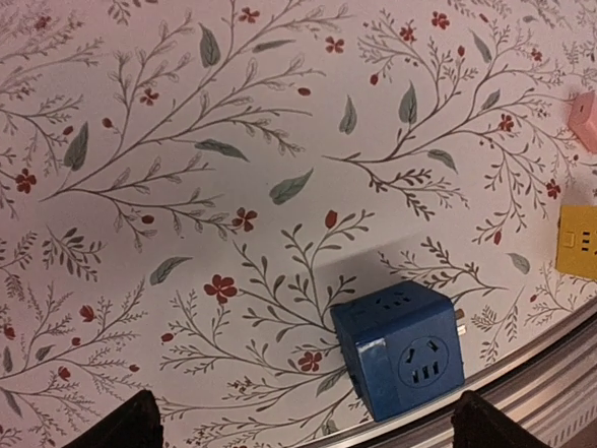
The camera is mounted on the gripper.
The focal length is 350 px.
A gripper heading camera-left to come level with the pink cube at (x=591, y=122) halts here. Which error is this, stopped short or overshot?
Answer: Overshot
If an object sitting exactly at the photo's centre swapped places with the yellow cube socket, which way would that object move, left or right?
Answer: Right
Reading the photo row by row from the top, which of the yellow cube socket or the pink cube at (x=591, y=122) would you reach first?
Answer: The pink cube
